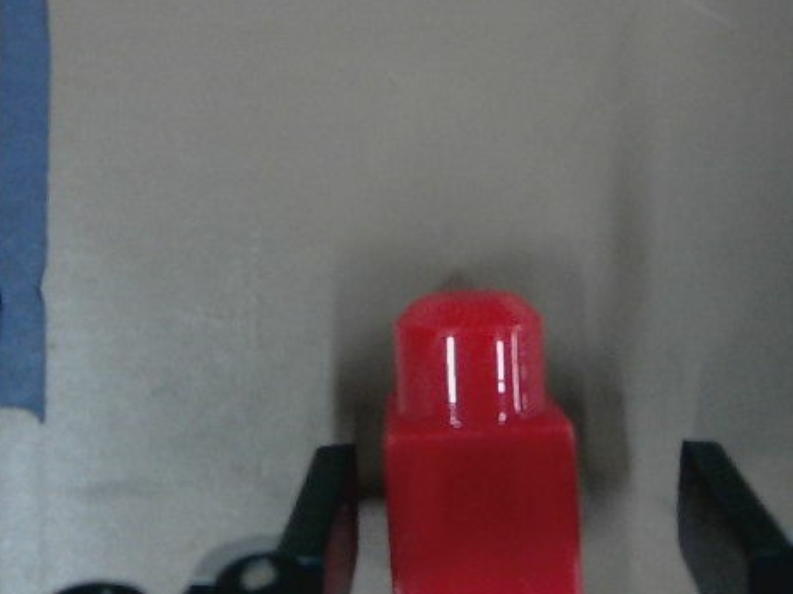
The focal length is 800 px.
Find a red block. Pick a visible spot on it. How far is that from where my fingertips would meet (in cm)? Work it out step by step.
Where the fingertips would meet: at (515, 481), depth ≈ 16.0 cm
Red block: at (482, 493), depth ≈ 12.9 cm
Forward = object depth - fingertip depth = 12.9 - 16.0 = -3.1 cm
Right of the fingertips ≈ -0.8 cm
Down from the fingertips ≈ -0.9 cm
Total distance = sqrt(forward^2 + right^2 + down^2) = sqrt((-3.1)^2 + (-0.8)^2 + (-0.9)^2) = 3.3 cm
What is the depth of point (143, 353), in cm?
15.6
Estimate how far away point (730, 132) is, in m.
0.164
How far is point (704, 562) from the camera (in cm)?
14.6
